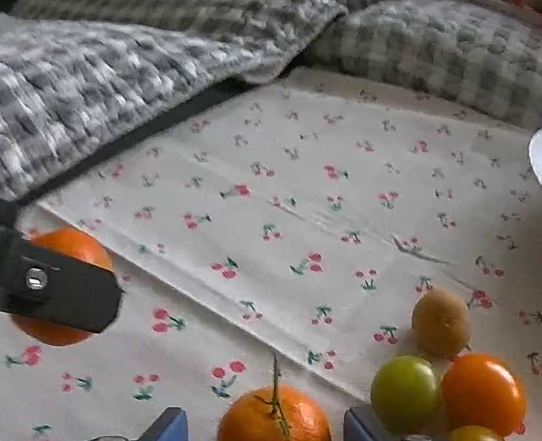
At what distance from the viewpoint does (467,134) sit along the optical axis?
0.361 metres

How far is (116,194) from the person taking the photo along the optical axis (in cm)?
29.8

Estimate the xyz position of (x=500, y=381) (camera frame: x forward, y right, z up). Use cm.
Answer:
(16.1, 8.6, -5.7)

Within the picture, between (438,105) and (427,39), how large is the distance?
0.215ft

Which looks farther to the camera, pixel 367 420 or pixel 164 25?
pixel 164 25

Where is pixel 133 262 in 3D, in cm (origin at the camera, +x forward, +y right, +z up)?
(24.3, -7.0, -2.0)

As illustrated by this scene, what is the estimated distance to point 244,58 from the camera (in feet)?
1.279

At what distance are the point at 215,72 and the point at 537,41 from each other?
1.025 feet

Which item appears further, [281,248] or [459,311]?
[281,248]

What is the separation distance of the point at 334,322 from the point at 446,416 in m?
0.069

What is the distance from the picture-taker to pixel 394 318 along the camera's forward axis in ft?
0.717

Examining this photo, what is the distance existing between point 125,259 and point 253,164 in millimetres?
115

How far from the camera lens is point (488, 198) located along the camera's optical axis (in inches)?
11.89

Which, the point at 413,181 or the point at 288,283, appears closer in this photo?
the point at 288,283

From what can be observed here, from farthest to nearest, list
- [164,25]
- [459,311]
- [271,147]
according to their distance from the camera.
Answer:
[164,25] → [271,147] → [459,311]

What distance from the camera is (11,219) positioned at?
0.246 ft

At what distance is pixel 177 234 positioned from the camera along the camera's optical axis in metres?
0.265

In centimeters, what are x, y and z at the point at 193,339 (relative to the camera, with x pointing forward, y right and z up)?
(20.6, -3.4, -5.1)

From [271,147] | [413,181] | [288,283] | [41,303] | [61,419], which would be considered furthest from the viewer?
[271,147]

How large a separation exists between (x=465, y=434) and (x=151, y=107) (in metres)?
0.285

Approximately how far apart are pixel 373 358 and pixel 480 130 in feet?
0.807

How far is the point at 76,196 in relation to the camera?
293 mm

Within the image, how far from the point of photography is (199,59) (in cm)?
37.0
